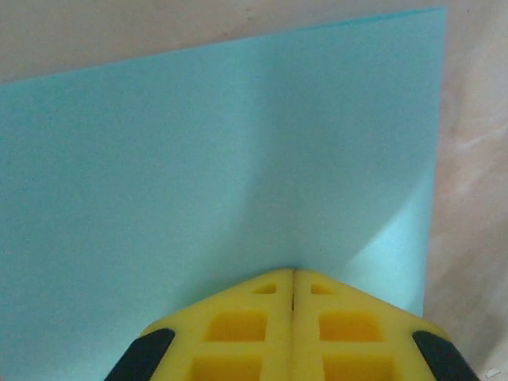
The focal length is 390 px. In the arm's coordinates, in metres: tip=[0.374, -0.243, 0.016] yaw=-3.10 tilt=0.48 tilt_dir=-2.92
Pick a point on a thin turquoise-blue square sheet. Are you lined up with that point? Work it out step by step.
Thin turquoise-blue square sheet: pixel (152, 180)
Going straight down, the gripper lands at: (291, 287)
Gap right in the picture ≈ -0.029 m
Gap up in the picture ≈ 0.036 m
Picture right, in the arm's axes = (cos(yaw), sin(yaw)) = (cos(-3.10), sin(-3.10)) = (-0.999, -0.042)
Picture up, in the arm's axes = (-sin(yaw), cos(yaw)) = (0.042, -0.999)
Move = gap right · picture right + gap up · picture up = -0.029 · (-0.999, -0.042) + 0.036 · (0.042, -0.999) = (0.030, -0.035) m
New position = tip + move = (0.374, -0.243) + (0.030, -0.035) = (0.404, -0.278) m
Distance to move = √(0.030² + (-0.035)²) = 0.046 m
Lined up (within 0.02 m)? 0.046 ≥ 0.02, so no
